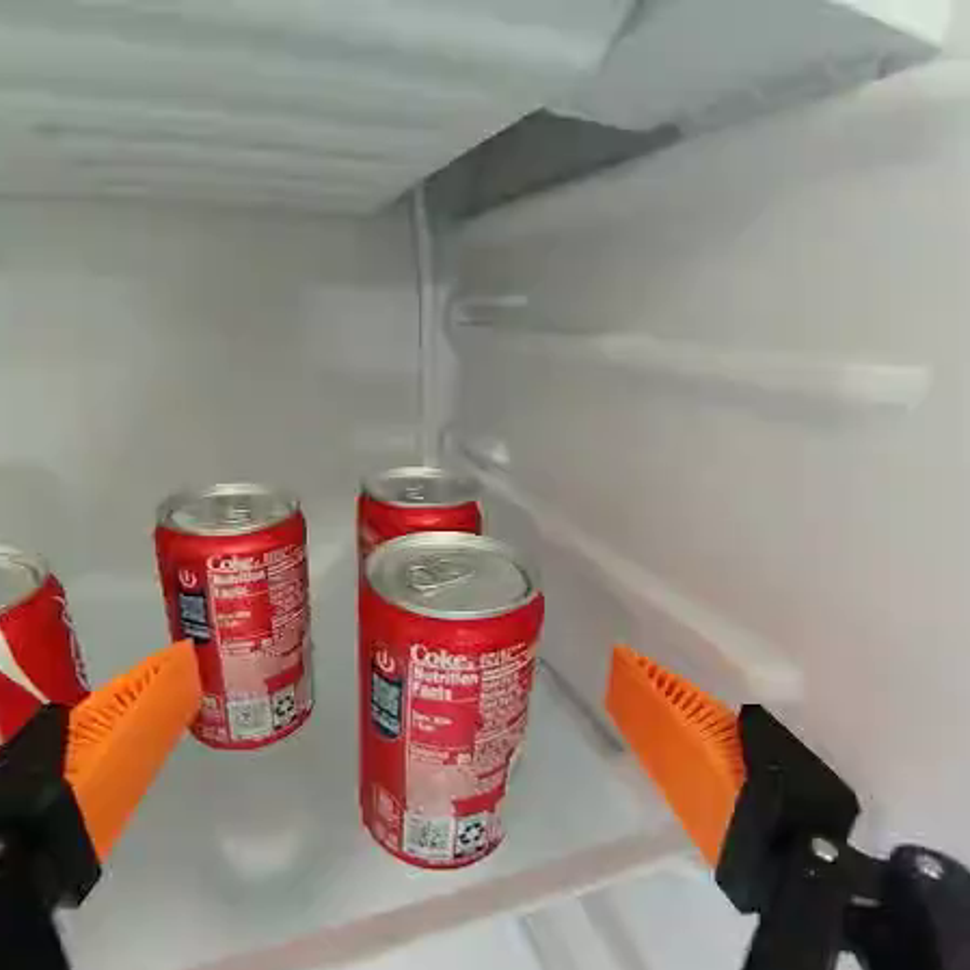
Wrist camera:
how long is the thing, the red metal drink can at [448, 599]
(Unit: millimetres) roughly 112 millimeters
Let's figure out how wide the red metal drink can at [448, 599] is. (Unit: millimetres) roughly 51 millimeters
